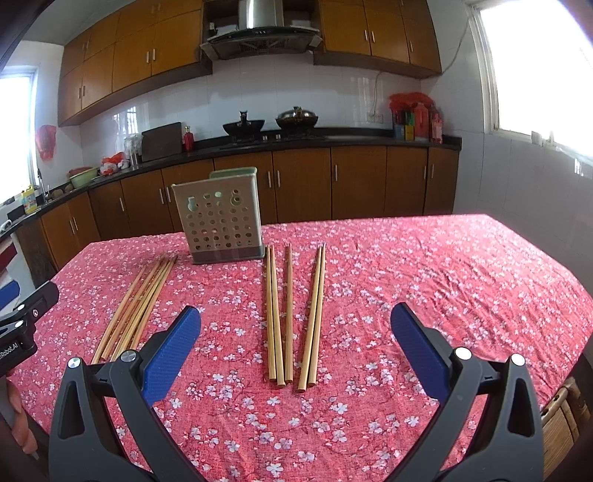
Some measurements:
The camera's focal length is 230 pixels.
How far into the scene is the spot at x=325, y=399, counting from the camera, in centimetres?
16.0

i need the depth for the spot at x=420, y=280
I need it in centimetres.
29.5

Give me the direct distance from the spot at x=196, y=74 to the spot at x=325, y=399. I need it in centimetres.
212.0

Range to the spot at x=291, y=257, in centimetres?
36.8

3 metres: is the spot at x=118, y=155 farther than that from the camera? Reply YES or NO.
NO.

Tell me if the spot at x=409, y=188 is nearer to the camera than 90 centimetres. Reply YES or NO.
NO.

